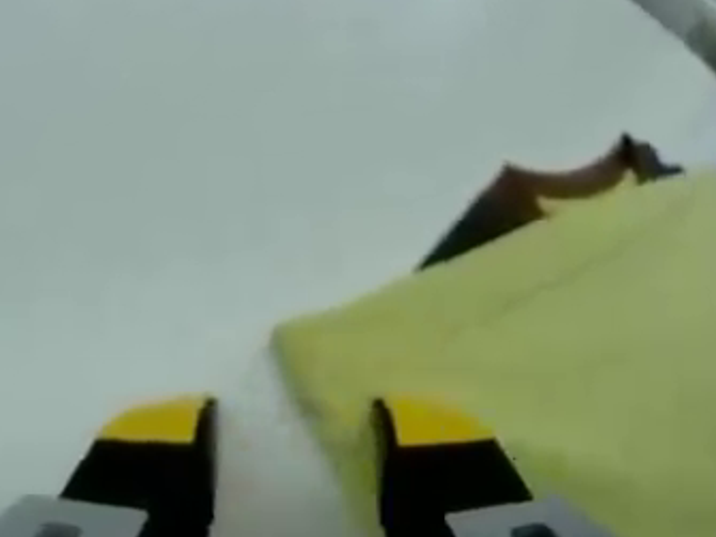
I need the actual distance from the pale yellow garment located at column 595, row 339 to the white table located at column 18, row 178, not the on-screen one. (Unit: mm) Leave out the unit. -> 244
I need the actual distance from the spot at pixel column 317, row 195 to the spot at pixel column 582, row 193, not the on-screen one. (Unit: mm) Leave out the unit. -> 144
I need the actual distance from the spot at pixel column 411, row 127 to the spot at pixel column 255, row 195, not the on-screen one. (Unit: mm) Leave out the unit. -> 89
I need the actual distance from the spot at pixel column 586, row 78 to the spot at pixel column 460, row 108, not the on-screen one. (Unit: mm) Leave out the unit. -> 161
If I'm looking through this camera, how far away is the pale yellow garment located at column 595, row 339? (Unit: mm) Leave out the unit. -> 168
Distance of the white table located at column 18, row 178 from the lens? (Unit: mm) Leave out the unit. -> 144
